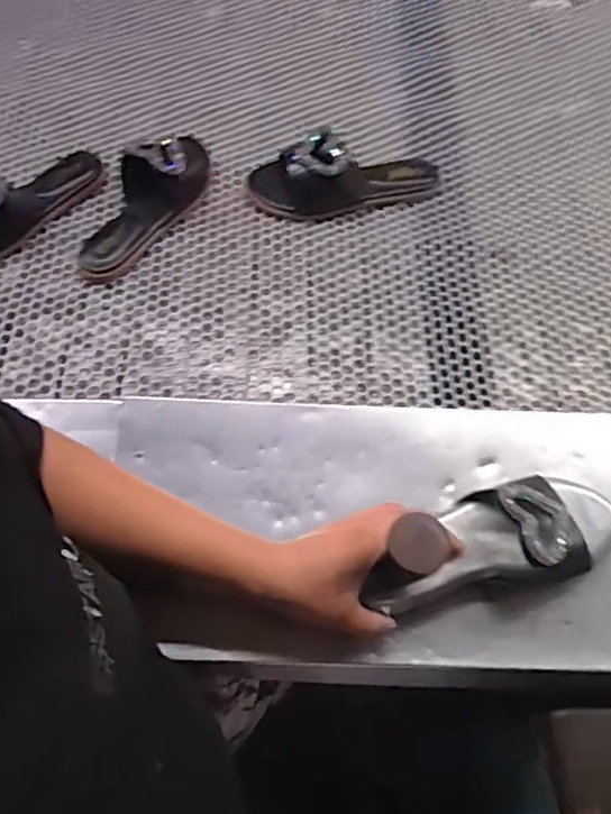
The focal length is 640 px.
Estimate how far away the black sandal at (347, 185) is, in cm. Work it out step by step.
Opposite edges: (249, 197), (430, 162)
Actual span ≈ 22.9 cm
Apparent span = √((430 - 249)² + (197 - 162)²) = 184 px
Depth = focal length · actual span / apparent span = 640 · 22.9 / 184 = 79.7 cm
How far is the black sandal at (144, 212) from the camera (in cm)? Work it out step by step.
Opposite edges: (175, 136), (111, 281)
Actual span ≈ 18.9 cm
Apparent span = √((175 - 111)² + (281 - 136)²) = 158 px
Depth = focal length · actual span / apparent span = 640 · 18.9 / 158 = 76.6 cm
